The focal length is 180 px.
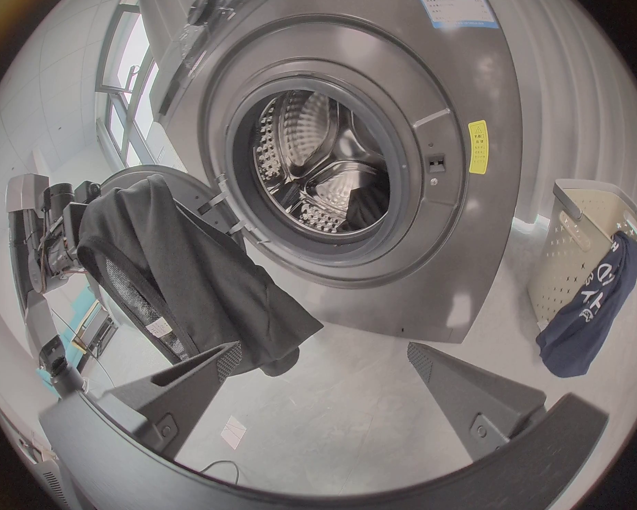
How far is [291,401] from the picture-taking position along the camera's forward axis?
42.9 centimetres

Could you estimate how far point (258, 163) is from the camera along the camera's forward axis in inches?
14.26

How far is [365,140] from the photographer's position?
1.342 feet

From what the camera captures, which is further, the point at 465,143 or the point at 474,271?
the point at 474,271

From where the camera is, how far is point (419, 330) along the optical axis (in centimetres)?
38.6

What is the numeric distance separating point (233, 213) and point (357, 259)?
11.55 inches

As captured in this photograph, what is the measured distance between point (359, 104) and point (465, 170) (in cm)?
13.3

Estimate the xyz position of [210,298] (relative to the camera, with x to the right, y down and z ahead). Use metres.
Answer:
(-0.118, 0.048, 0.174)

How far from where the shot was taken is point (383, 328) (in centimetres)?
45.2

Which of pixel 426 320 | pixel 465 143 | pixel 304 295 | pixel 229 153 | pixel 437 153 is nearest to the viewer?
pixel 465 143

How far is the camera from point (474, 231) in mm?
180

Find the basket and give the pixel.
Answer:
(579, 245)

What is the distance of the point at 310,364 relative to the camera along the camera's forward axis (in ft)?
1.664

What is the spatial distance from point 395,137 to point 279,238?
0.297 meters

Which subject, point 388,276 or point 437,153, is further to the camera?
point 388,276

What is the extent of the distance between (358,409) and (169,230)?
0.533 meters

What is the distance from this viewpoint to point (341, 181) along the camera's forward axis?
543 mm

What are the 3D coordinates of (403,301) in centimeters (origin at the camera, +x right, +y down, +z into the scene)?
(17.3, 9.3, 33.5)
